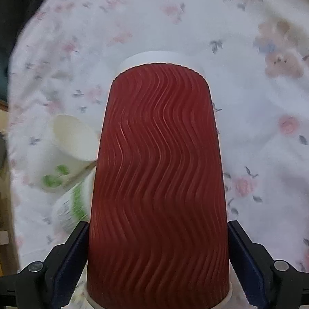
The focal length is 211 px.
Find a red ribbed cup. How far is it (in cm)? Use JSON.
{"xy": [157, 194], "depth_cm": 8.4}
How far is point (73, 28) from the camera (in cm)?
29.5
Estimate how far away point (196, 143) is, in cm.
9.5
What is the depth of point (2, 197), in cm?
126.3
